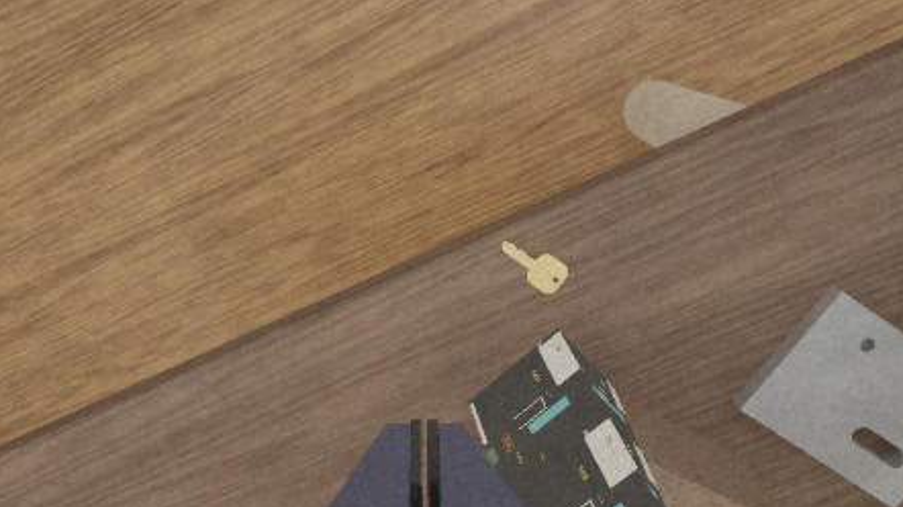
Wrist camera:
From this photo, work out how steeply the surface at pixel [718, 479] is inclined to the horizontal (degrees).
approximately 90°

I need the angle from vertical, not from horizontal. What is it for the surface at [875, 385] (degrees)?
approximately 90°

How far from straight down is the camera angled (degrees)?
approximately 16°

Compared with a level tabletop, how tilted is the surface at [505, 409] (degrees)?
approximately 72°

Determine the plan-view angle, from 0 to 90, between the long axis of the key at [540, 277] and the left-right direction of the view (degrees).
approximately 36°

